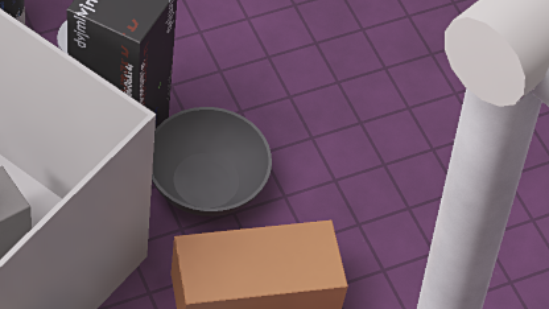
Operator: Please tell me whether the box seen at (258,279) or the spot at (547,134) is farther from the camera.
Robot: The spot at (547,134).
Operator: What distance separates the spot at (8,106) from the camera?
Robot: Roughly 1.34 m.
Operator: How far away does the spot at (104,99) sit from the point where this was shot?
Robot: Roughly 1.23 m.
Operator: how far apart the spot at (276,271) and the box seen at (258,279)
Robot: Roughly 0.02 m.
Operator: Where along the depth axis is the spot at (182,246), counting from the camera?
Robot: Roughly 1.31 m.
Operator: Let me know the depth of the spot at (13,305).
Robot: Roughly 1.17 m.
